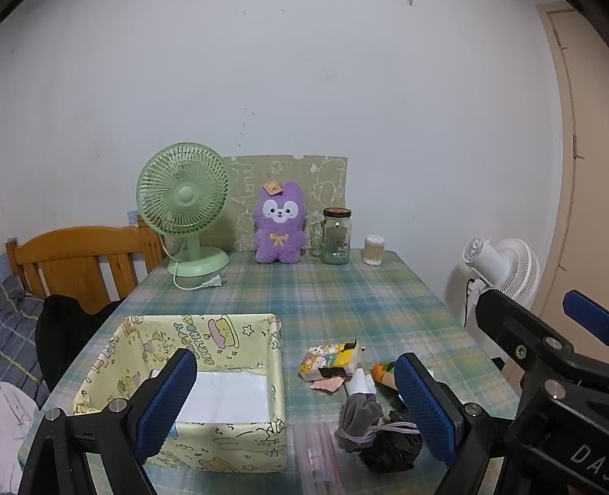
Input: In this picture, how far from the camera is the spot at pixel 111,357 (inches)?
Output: ~8.2 in.
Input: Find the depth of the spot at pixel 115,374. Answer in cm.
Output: ~20.6 cm.
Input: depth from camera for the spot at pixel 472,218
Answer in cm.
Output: ~80.8 cm.
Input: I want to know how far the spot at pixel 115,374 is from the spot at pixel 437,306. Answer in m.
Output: ~0.569 m.
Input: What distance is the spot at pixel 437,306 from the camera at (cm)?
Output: ~49.2 cm.
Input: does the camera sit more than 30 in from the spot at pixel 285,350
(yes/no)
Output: No.
